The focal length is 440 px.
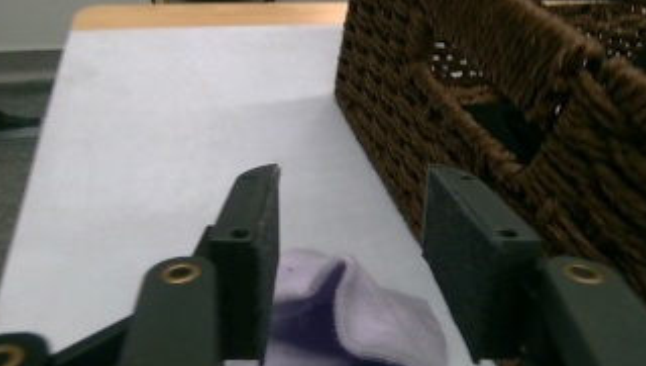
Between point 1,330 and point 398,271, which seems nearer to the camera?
point 1,330

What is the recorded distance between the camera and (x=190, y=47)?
34.7cm

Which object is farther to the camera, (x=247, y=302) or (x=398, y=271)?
(x=398, y=271)

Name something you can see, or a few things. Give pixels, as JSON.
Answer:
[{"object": "crumpled lavender fleece cloth", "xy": [354, 336]}]

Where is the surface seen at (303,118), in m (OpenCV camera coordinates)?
(-0.013, -0.044, 0.295)

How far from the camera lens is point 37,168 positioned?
23.3cm

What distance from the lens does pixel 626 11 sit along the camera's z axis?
0.342 m

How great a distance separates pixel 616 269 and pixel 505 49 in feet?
0.257

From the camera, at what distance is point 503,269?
75 millimetres

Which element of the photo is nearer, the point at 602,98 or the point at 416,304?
the point at 602,98

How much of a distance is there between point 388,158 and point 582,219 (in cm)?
12.1

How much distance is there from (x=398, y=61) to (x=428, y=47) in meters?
0.022

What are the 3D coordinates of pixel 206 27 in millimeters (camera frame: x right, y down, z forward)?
(-103, -137, 381)

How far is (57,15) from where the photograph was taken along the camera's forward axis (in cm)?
126.5

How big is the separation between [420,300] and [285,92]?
180 mm

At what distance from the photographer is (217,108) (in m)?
0.292

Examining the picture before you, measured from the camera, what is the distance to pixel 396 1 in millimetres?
217

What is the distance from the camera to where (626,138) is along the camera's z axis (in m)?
0.119
